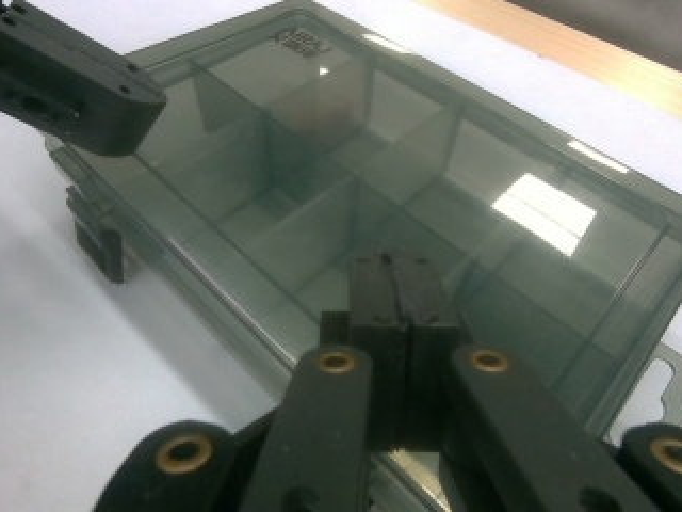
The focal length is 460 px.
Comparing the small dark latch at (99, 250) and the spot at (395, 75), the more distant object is the spot at (395, 75).
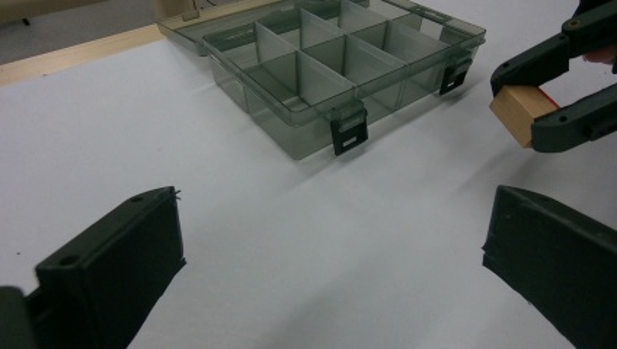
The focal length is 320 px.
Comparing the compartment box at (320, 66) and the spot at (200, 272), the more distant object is the compartment box at (320, 66).
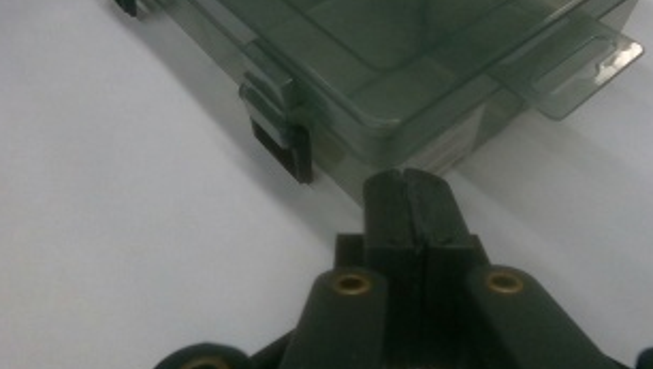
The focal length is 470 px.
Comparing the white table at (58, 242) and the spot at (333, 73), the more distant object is the white table at (58, 242).
